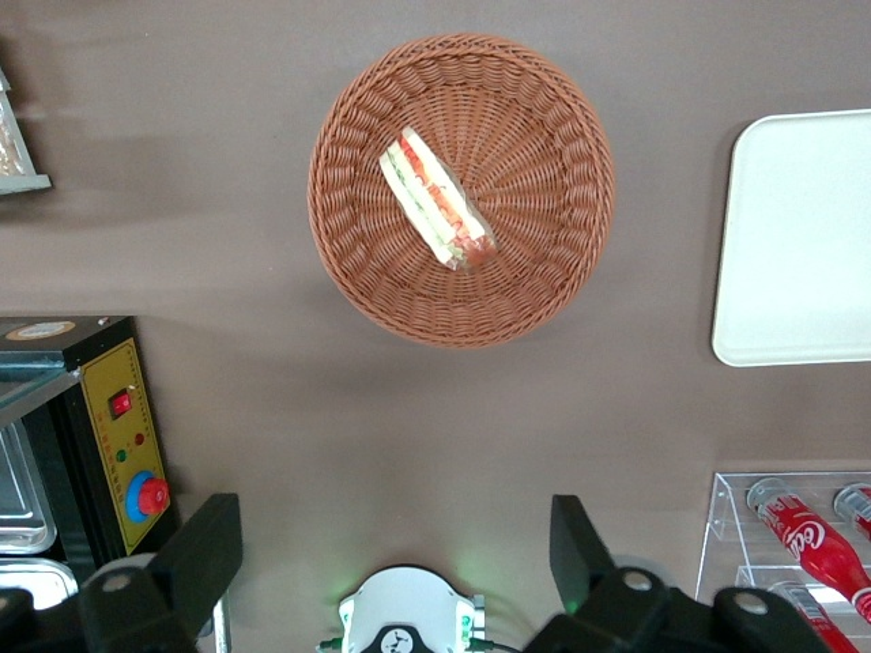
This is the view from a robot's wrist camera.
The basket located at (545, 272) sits forty-three centimetres from the gripper's fingertips.
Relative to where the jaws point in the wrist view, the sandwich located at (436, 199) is twelve centimetres up.
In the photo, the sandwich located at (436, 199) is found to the right of the gripper.
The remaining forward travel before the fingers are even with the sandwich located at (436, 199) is thirty-two centimetres.
